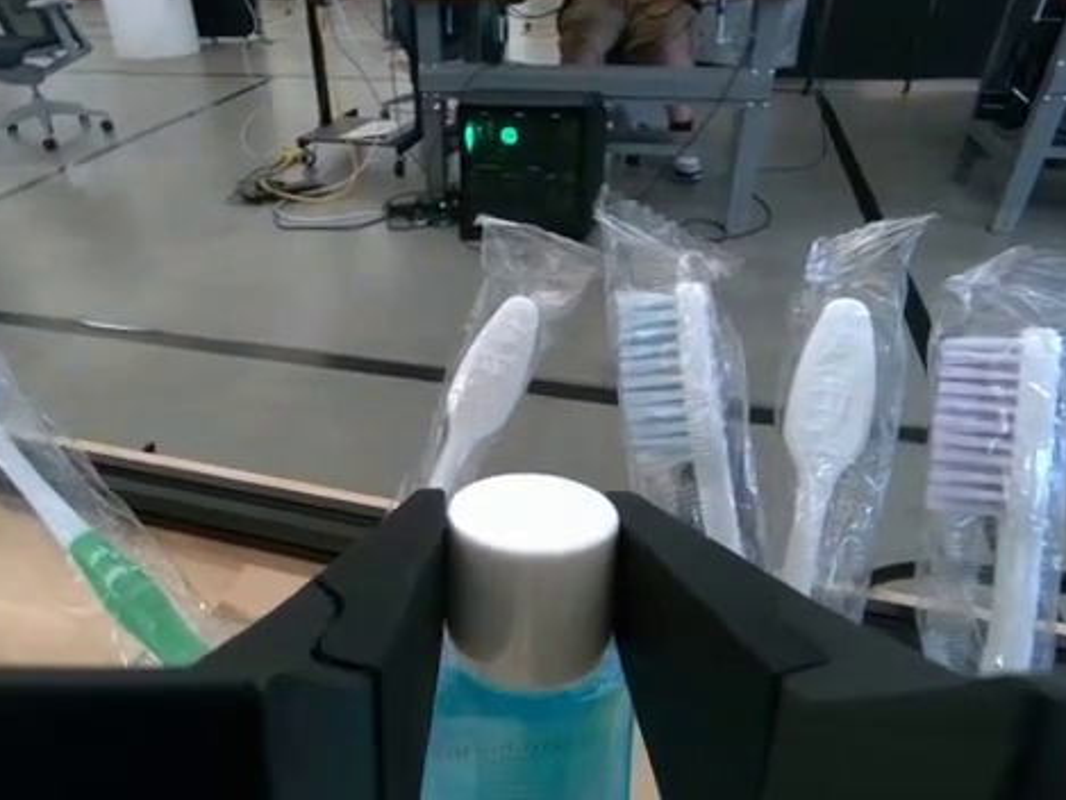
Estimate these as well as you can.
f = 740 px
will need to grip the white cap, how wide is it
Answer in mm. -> ~20 millimetres
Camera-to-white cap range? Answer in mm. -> ~93 millimetres
